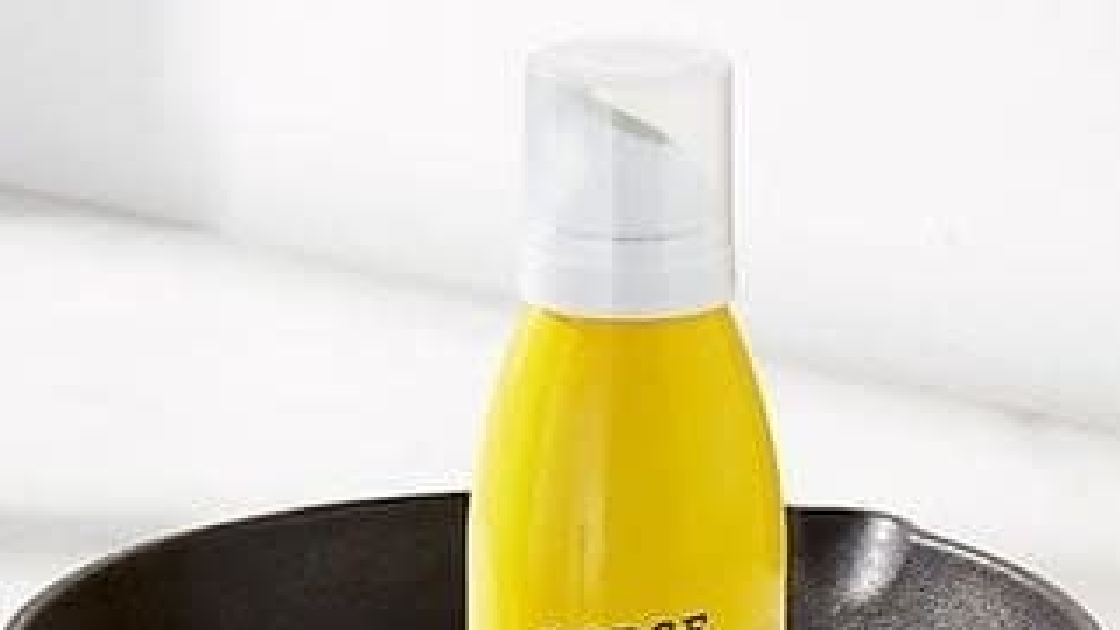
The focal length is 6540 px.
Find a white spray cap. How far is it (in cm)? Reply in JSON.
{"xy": [628, 180], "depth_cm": 102.9}
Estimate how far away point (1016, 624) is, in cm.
132.0
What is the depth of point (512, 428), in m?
1.057
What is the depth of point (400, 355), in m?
1.630
